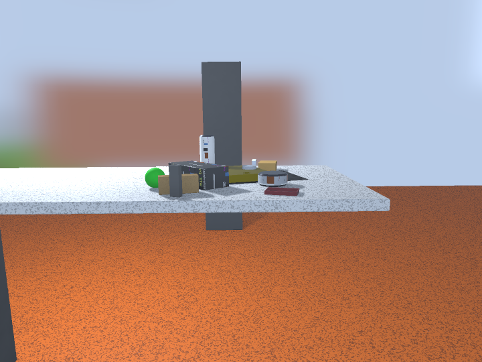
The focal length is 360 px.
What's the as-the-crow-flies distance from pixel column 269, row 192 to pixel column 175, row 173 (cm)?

23.5 centimeters

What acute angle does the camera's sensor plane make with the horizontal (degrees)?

80 degrees

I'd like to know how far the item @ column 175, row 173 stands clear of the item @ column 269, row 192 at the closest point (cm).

20.4 centimeters

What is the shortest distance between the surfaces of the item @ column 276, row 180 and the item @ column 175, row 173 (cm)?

23.9 centimeters

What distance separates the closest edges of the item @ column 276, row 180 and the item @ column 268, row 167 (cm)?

21.9 centimeters

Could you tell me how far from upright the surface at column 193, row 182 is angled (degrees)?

0 degrees

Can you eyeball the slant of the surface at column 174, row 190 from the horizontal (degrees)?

90 degrees

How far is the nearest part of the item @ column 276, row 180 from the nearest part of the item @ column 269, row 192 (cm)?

5.0 centimeters

